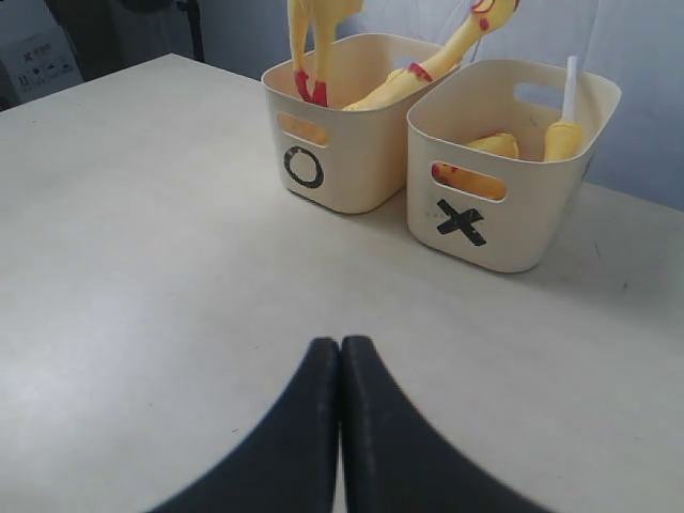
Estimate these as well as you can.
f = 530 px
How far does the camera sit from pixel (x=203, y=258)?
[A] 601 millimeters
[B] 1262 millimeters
[A] 601 millimeters

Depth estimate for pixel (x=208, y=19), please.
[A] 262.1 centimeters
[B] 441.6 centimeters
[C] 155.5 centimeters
[C] 155.5 centimeters

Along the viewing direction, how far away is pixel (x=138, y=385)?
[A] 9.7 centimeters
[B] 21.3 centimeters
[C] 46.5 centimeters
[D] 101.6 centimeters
[C] 46.5 centimeters

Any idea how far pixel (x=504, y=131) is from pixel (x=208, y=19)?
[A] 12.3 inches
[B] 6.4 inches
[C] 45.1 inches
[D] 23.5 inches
[C] 45.1 inches

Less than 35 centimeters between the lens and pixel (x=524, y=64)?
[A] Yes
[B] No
[B] No

